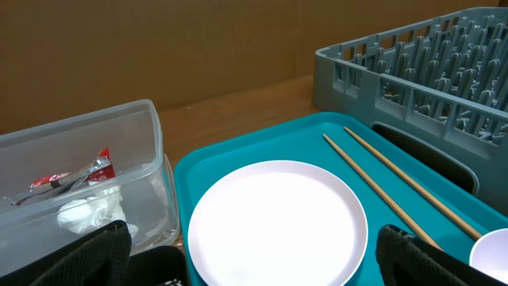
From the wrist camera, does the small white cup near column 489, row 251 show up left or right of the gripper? Right
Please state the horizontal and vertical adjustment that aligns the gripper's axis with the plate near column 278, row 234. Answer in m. 0.026 meters to the right, 0.138 meters down
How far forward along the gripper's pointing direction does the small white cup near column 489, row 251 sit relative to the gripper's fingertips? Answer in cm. Around 7.4 centimeters
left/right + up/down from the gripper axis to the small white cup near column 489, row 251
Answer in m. 0.186 meters to the right, 0.093 meters down
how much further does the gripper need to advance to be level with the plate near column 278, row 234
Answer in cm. Around 13.5 centimeters
